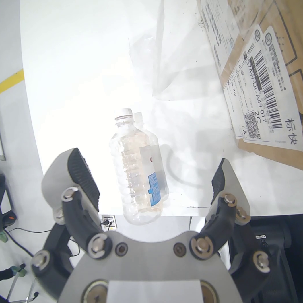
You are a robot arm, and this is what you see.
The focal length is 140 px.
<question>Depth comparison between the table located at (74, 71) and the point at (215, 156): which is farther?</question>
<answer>The table located at (74, 71).</answer>
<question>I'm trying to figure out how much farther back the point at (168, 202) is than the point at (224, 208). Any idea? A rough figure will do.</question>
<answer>Depth difference is 0.18 metres.</answer>
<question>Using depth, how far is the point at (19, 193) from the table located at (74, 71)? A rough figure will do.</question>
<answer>Somewhere around 1.69 metres.</answer>
